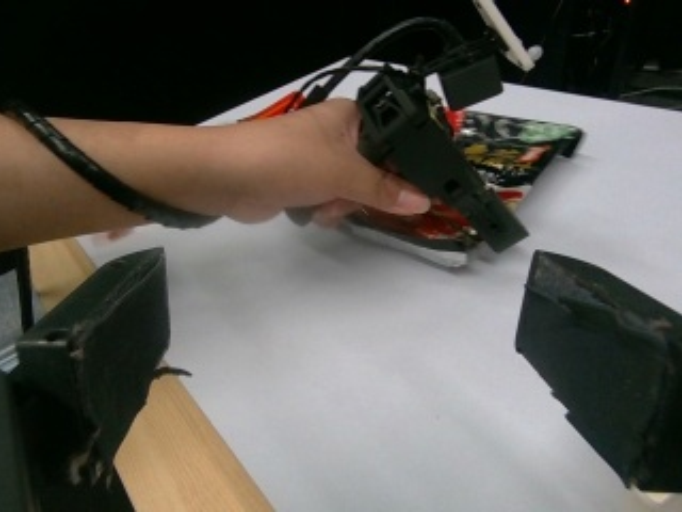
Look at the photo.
Compute the depth of point (220, 244) in camera coordinates. Reply in plain English.
Estimated at 388 mm.
Compute the depth of point (280, 363) in camera coordinates. Reply in plain English.
Estimated at 283 mm.
Compute the depth of point (595, 139) in camera coordinates. Reply in plain English.
Estimated at 446 mm.
Compute the depth of point (3, 122) in camera coordinates. Reply in plain English.
Estimated at 226 mm.
Compute the depth of point (425, 67) in camera coordinates. Reply in plain English.
Estimated at 261 mm.
Compute the depth of point (73, 259) in camera coordinates. Reply in plain English.
Estimated at 423 mm.
Say whether point (28, 178) is located less than 400 mm from the camera that shot this.
Yep
Checking: how far is point (595, 139) from point (73, 259)? Reply in plain English.
It comes to 502 mm.
